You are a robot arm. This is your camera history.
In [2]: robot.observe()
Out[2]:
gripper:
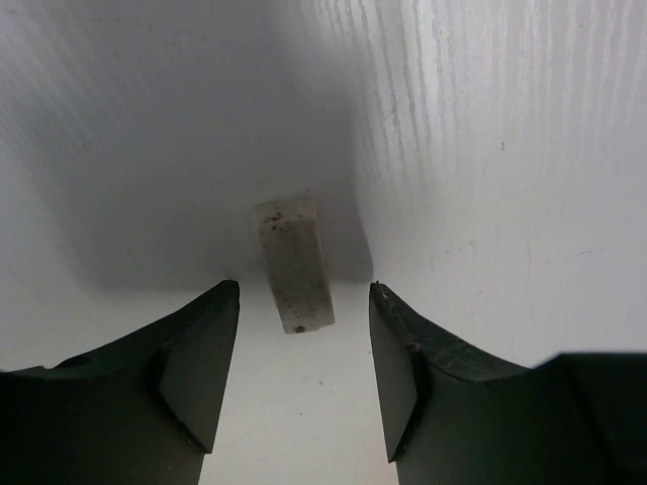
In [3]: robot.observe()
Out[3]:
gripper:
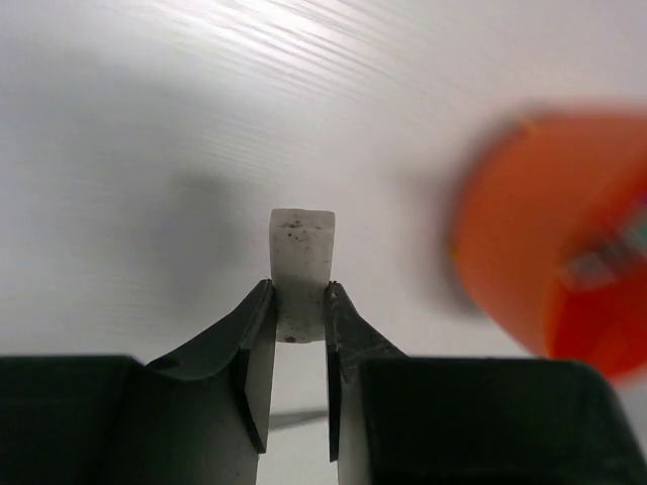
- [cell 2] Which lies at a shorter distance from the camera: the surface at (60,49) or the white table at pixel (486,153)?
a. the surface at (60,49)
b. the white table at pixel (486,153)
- a
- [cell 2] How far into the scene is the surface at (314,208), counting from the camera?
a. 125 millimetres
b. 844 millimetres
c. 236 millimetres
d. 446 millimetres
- a
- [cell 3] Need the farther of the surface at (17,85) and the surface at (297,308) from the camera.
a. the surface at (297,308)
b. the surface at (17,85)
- b
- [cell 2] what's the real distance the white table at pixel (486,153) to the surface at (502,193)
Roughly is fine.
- 19 millimetres.
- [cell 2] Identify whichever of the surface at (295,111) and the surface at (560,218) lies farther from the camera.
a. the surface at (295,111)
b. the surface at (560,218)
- b
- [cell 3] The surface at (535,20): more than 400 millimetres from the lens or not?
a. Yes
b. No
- b
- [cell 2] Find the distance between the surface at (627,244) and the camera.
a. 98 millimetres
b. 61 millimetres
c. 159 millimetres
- c
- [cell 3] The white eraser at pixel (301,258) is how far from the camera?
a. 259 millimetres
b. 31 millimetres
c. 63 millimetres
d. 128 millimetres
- d
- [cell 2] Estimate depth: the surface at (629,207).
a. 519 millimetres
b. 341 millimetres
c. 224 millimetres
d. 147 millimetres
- d
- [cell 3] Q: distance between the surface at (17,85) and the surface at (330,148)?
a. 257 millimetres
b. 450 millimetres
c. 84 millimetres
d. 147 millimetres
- d
